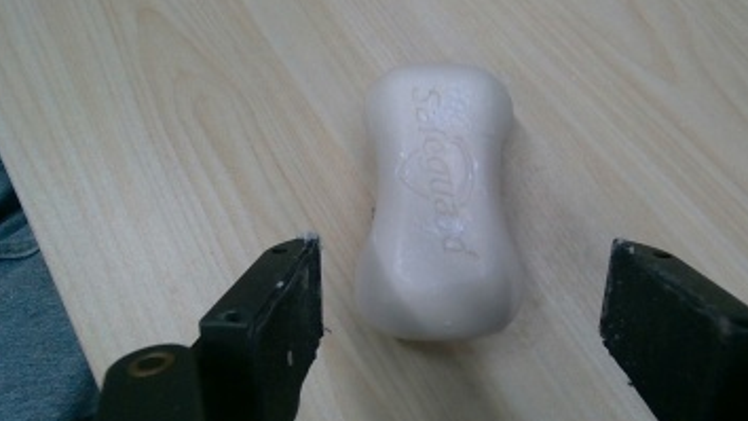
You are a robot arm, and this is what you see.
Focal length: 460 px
how wide the white soap bar @ <442, 210> is?
1) 75 mm
2) 39 mm
2) 39 mm
Tell me the distance between the camera and the white soap bar @ <442, 210>.
1) 76 mm
2) 44 mm
3) 25 mm
4) 133 mm
4) 133 mm
How long is the white soap bar @ <442, 210> physically?
1) 87 mm
2) 190 mm
3) 40 mm
4) 417 mm
1) 87 mm
